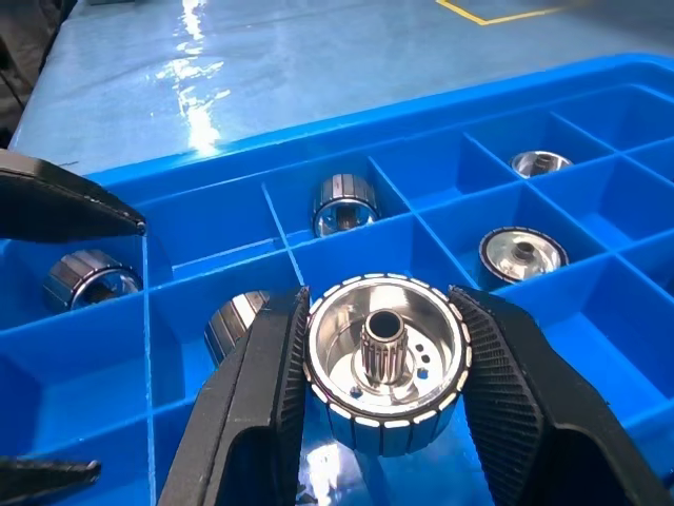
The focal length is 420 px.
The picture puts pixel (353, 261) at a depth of 174 millimeters.
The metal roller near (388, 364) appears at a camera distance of 81 millimeters.
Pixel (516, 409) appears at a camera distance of 66 millimeters.
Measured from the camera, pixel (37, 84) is 422 millimeters away.
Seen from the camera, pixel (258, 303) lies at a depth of 149 millimeters.
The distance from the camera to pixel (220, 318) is 146 millimeters.
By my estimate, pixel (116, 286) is 165 millimeters from the camera.
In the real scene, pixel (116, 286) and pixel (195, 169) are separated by 57 millimeters, point to point.
